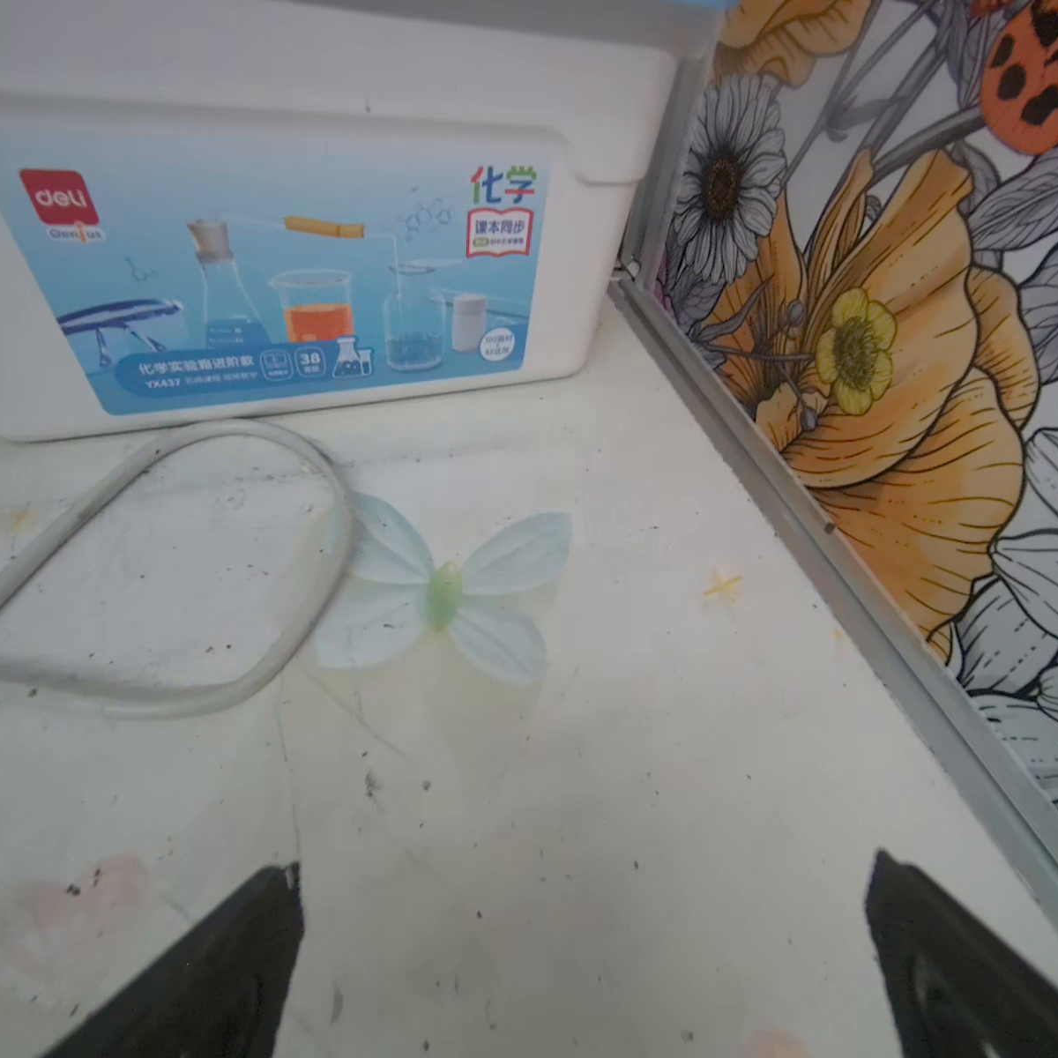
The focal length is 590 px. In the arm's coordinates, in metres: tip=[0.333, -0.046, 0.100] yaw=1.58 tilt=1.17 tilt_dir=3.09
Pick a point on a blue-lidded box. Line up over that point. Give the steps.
Blue-lidded box: pixel (261, 266)
Going straight down, the gripper lands at: (534, 979)
Offset right in the picture ~ -0.124 m
Offset up in the picture ~ 0.196 m
Picture right, in the arm's axes = (cos(yaw), sin(yaw)) = (cos(1.58), sin(1.58)) = (-0.009, 1.000)
Picture up, in the arm's axes = (-sin(yaw), cos(yaw)) = (-1.000, -0.009)
Move = offset right * picture right + offset up * picture up = -0.124 * (-0.009, 1.000) + 0.196 * (-1.000, -0.009) = (-0.195, -0.126) m
Goal = tip + move = (0.333, -0.046) + (-0.195, -0.126) = (0.138, -0.172) m
Distance to move = sqrt((-0.195)**2 + (-0.126)**2) = 0.232 m
Already lined up (within 0.02 m)? 0.232 >= 0.02, so no
